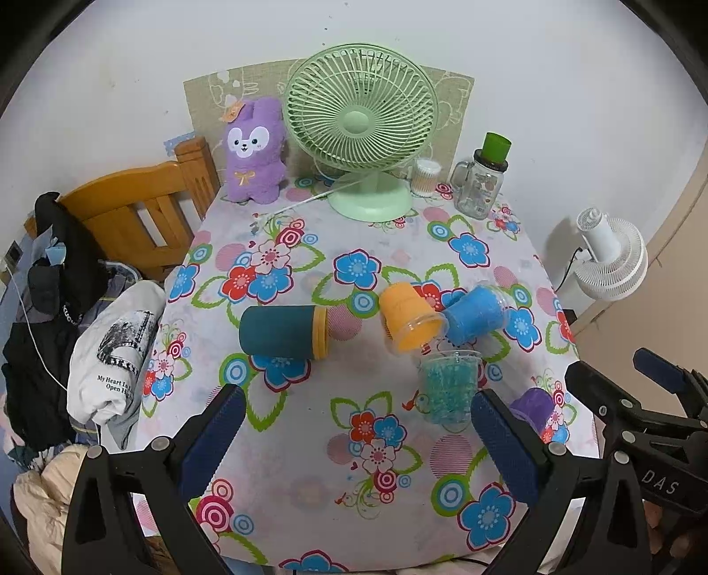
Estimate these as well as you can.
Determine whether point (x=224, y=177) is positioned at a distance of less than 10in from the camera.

no

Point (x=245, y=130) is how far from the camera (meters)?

It's roughly 0.412m from the lens.

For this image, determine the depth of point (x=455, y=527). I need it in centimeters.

I'd estimate 23.4cm.

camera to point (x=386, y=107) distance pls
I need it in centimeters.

Roughly 27.2cm.

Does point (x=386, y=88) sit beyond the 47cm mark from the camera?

no

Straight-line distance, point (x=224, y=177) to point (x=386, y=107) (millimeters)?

Around 463mm, point to point.

